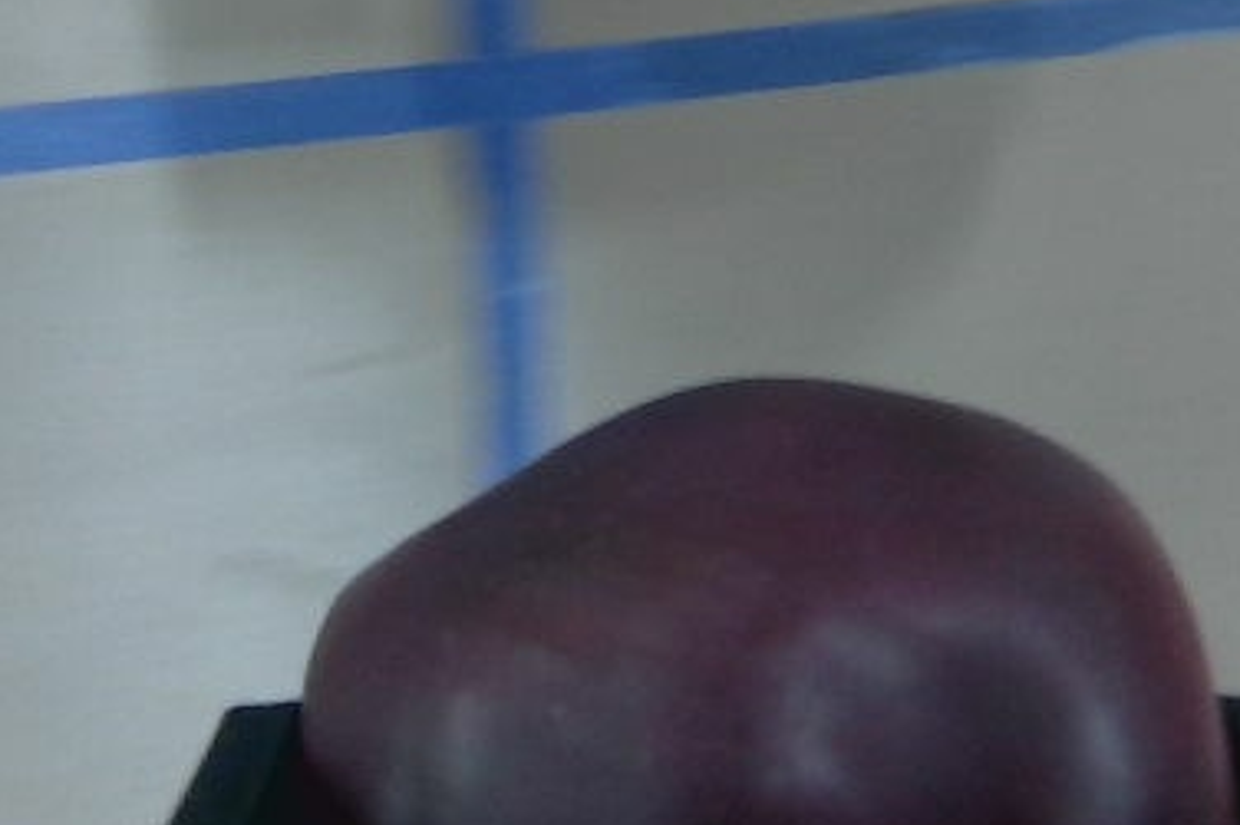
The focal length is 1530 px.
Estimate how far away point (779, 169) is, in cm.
23.4
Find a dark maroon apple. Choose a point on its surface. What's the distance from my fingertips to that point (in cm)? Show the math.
Where the fingertips would meet: at (747, 739), depth ≈ 16.0 cm
Dark maroon apple: at (799, 678), depth ≈ 12.4 cm
Forward = object depth - fingertip depth = 12.4 - 16.0 = -3.6 cm
Right of the fingertips ≈ 0.1 cm
Down from the fingertips ≈ -1.8 cm
Total distance = sqrt(forward^2 + right^2 + down^2) = sqrt((-3.6)^2 + 0.1^2 + (-1.8)^2) = 4.0 cm
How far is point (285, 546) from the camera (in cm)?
24.3
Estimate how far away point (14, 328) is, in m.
0.223
